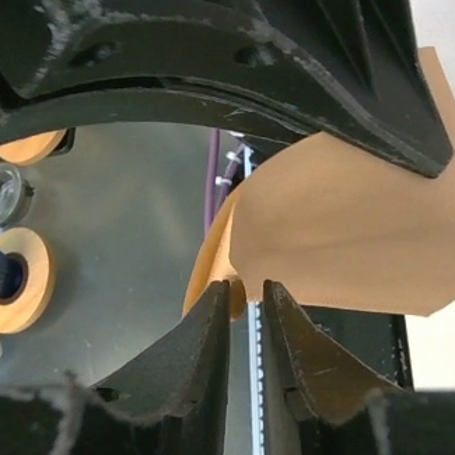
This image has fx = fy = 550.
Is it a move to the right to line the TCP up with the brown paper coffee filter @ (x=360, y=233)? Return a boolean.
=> true
